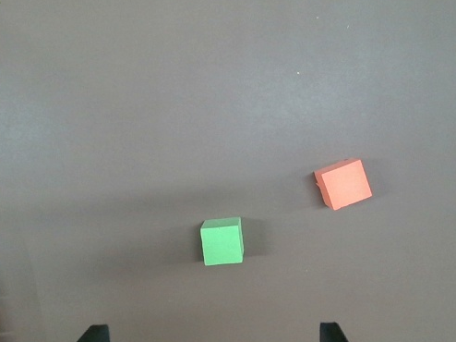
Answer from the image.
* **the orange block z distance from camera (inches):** 21
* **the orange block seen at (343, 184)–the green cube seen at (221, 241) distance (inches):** 8
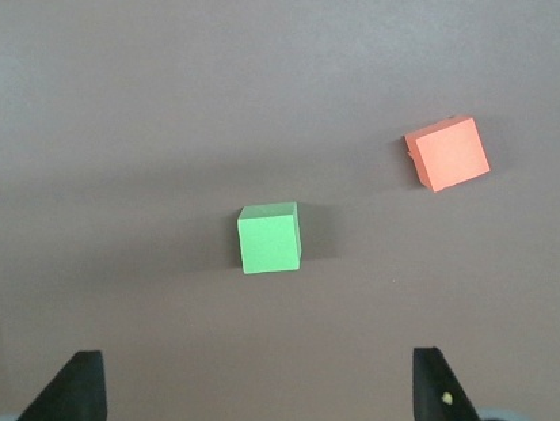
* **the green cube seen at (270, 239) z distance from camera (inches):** 22
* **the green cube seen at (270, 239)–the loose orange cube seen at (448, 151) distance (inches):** 8
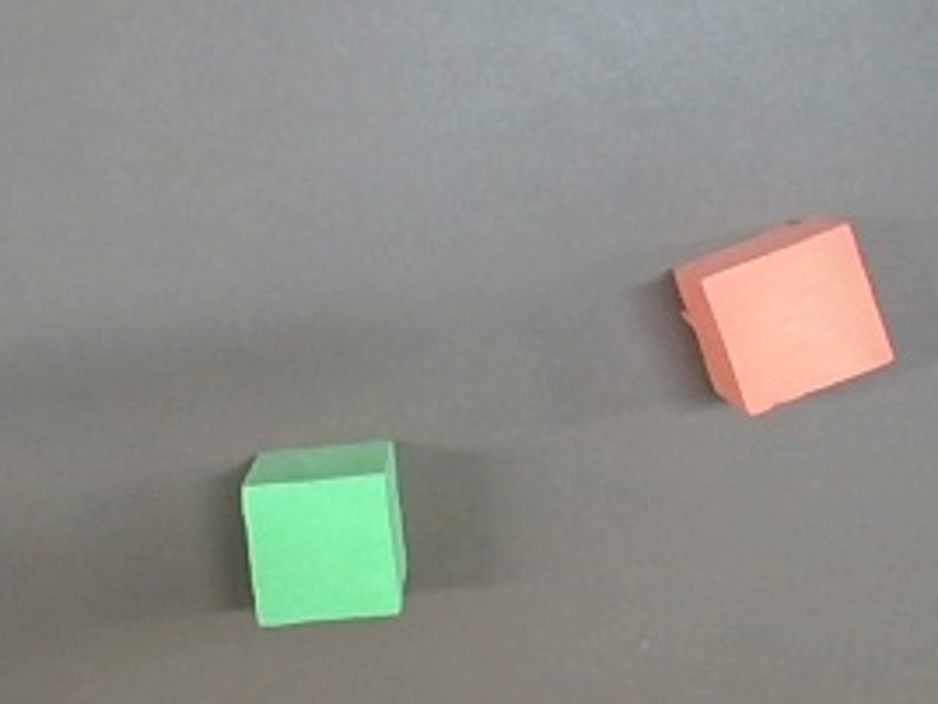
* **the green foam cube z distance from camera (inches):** 22
